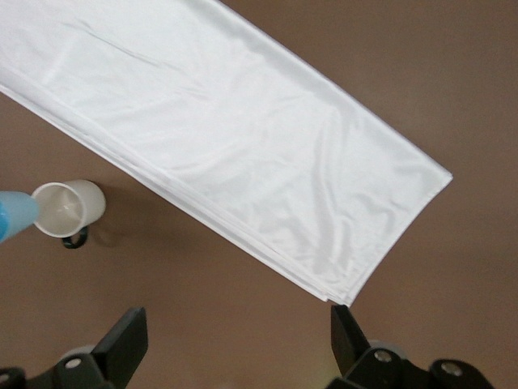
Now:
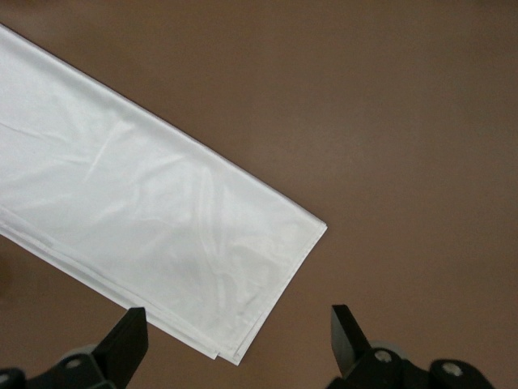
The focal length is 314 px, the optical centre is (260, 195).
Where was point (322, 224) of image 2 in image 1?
[448, 174]
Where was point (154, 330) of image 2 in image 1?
[267, 270]
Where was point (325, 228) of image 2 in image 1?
[451, 178]
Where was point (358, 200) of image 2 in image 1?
[485, 152]
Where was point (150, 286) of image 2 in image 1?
[265, 227]
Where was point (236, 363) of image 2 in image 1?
[345, 305]
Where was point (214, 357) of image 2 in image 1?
[324, 300]
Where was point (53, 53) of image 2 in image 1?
out of view
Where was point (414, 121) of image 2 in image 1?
out of view
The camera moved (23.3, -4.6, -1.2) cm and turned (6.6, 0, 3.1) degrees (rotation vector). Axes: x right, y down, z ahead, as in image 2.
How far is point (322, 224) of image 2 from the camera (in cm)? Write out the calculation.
In image 1: (448, 174)
Lens distortion: small
Corrected for the turn = (448, 174) rotated by (-6.6, 0, -3.1) degrees = (447, 200)
Shift in x = 447 − 322 = 125 px
Pixels from centre = 447 − 260 = 187 px
Depth = (focal length × move right − pixels from centre × move ahead) ÷ shift = (314 × 23.3 − 187 × (-1.2)) ÷ 125 = (7316.2 − (-224.4)) ÷ 125 = 7540.6 ÷ 125 = 60.3 cm
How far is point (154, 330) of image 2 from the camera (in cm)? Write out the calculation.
In image 1: (267, 270)
Lens distortion: small
Corrected for the turn = (267, 270) rotated by (-6.6, 0, -3.1) degrees = (272, 309)
Shift in x = 272 − 154 = 118 px
Pixels from centre = 272 − 260 = 12 px
Depth = (focal length × move right − pixels from centre × move ahead) ÷ shift = (314 × 23.3 − 12 × (-1.2)) ÷ 118 = (7316.2 − (-14.4)) ÷ 118 = 7330.6 ÷ 118 = 62.1 cm
